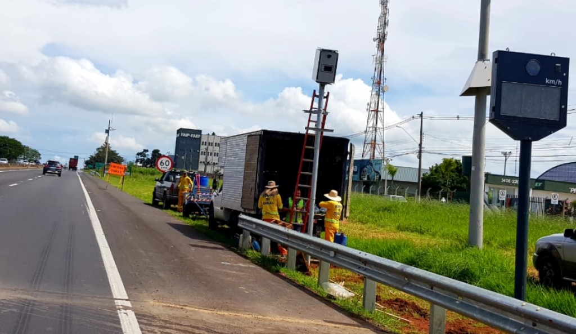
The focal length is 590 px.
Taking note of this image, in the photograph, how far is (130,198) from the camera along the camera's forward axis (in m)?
32.3

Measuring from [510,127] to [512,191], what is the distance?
222 ft

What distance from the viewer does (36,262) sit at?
9.55 meters

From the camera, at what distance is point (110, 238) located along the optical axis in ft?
43.8

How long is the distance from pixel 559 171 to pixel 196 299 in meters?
77.5

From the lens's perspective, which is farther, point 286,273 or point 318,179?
point 318,179

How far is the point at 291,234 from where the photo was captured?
36.2 feet

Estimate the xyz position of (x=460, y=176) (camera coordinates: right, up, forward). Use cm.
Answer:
(2241, -124, 7606)

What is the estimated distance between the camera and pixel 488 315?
5793 millimetres

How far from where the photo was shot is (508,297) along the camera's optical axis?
5.57m

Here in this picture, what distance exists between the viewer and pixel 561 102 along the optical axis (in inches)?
243

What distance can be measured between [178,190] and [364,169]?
34.8 metres

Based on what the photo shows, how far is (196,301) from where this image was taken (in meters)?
7.86

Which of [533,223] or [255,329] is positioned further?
[533,223]

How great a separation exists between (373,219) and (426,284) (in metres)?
19.5

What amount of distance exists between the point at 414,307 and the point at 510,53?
4.53m

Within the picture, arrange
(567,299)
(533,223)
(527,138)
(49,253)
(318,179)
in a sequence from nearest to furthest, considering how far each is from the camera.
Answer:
(527,138), (567,299), (49,253), (318,179), (533,223)

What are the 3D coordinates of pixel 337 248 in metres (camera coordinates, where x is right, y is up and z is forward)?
(0.79, -1.30, 9.30)

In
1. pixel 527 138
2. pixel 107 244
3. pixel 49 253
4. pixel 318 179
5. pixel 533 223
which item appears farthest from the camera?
pixel 533 223

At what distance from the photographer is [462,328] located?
25.9 ft

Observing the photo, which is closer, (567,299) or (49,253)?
(567,299)

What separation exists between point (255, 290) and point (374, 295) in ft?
6.24

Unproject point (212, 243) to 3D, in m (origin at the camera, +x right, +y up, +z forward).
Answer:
(-1.86, -1.89, 14.47)
